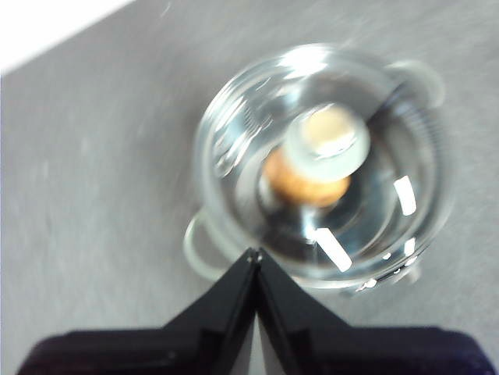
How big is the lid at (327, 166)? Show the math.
Physical span ~ 23.4 cm
Opposite edges: (195, 166), (446, 166)
Span in the image = 446 - 195 = 251 px
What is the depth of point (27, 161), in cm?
51.5
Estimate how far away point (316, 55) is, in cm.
35.8
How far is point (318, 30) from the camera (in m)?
0.54
